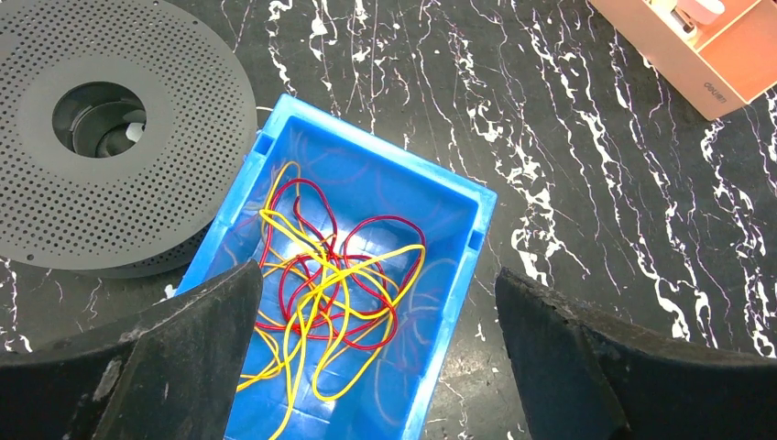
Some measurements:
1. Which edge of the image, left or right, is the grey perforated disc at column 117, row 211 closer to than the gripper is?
left
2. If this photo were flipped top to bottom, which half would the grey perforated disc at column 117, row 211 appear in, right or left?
left
